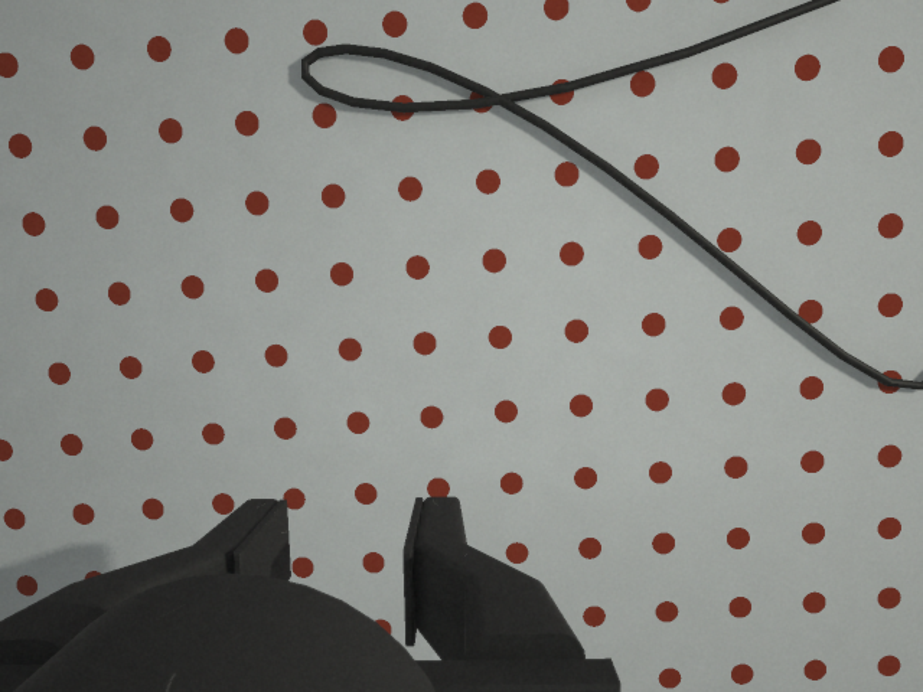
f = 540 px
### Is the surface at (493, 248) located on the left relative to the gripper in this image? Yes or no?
no

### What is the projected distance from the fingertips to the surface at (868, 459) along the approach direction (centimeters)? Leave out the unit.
6.2

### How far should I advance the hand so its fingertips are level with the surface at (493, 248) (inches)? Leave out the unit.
2.5

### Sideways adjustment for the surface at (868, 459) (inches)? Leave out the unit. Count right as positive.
7.0

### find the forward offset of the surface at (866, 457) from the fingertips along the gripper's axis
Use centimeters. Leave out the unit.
6.2

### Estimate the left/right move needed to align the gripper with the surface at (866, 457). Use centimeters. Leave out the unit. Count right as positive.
17.7

